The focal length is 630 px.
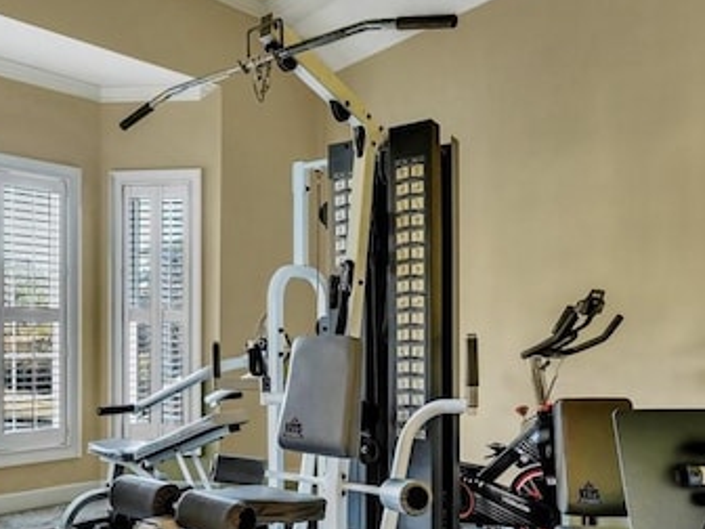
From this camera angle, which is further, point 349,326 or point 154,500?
point 349,326

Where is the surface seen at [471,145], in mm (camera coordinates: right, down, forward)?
(720, -716, 4072)

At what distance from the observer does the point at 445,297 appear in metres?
2.55

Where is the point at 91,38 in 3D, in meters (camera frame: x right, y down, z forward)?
(-1.58, -1.34, 3.83)

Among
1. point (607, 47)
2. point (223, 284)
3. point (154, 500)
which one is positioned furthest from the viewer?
point (223, 284)

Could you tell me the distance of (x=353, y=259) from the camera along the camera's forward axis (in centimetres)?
241

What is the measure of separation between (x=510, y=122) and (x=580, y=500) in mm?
2460

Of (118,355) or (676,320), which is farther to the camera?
(118,355)

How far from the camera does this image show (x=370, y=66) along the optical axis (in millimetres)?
4784

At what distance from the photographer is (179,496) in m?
1.58

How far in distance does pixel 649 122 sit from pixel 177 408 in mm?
3397

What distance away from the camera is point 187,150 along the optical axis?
14.8 feet

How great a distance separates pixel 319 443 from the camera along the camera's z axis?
83.1 inches

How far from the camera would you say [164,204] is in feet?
14.9

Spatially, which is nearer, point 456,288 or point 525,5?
point 456,288

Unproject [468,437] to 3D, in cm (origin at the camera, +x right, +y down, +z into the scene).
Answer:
(71, 107, 384)

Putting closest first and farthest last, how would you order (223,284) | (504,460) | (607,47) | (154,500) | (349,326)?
(154,500) → (349,326) → (504,460) → (607,47) → (223,284)

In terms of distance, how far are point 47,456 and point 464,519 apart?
2855 mm

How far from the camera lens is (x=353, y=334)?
2362 mm

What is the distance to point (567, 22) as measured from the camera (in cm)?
370

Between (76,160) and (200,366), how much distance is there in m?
1.71

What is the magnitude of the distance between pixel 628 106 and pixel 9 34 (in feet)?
11.4

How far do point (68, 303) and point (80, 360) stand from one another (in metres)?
0.41
